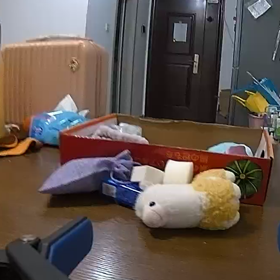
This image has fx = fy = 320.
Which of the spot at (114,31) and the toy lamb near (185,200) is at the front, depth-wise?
The toy lamb near (185,200) is nearer the lens.
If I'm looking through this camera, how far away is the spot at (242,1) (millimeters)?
Close to 2909 mm.
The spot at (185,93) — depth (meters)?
Approximately 4.997 m.
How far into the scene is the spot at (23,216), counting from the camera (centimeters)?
Around 36.7 cm.
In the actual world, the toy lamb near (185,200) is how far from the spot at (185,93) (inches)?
My estimate is 188.2 in.
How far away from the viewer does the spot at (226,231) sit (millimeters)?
Close to 350 mm.
